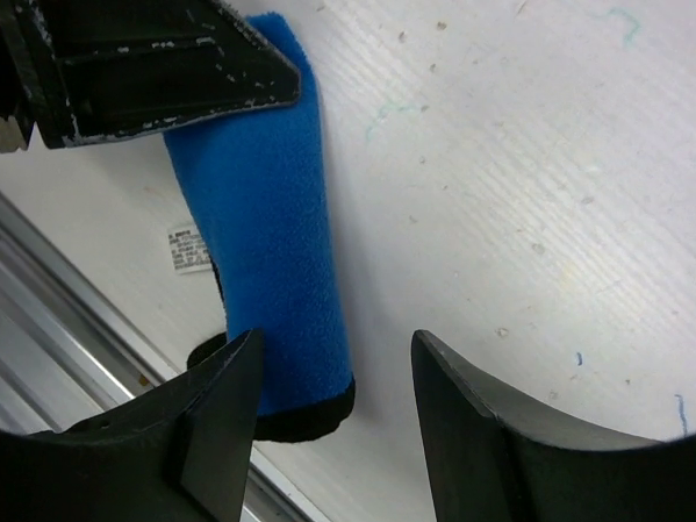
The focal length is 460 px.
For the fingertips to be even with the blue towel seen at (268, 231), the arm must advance 4 cm.
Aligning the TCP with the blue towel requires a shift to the left.
